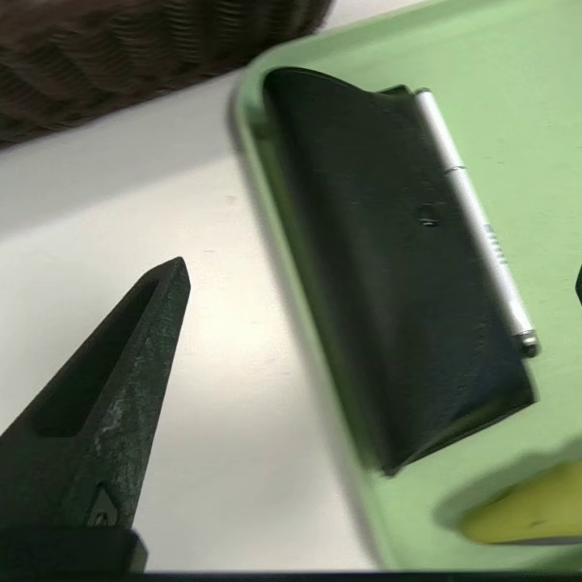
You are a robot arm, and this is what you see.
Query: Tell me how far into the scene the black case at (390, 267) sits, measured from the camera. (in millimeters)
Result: roughly 201 millimeters
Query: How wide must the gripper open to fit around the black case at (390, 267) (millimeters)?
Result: roughly 77 millimeters
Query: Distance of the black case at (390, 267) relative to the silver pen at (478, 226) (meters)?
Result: roughly 0.055 meters
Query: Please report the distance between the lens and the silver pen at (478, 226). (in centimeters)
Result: roughly 23.0 centimeters
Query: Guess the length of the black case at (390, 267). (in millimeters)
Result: roughly 169 millimeters
